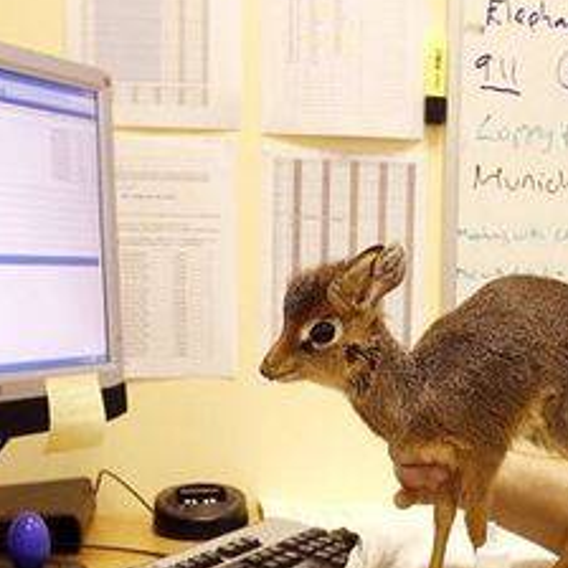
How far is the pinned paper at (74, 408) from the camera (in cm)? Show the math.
Edges: (78, 374), (78, 450)
Physical span ≈ 8.6 cm
Span in the image = 450 − 374 = 76 px
Focal length ≈ 1010 px
Distance from the camera = focal length × physical span / span in the image = 1010 × 8.6 / 76 = 114.3 cm
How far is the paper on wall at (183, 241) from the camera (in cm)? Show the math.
Edges: (174, 134), (177, 379)
Physical span ≈ 34.0 cm
Span in the image = √((177 − 174)² + (379 − 134)²) = 245 px
Distance from the camera = focal length × physical span / span in the image = 1010 × 34.0 / 245 = 140.2 cm
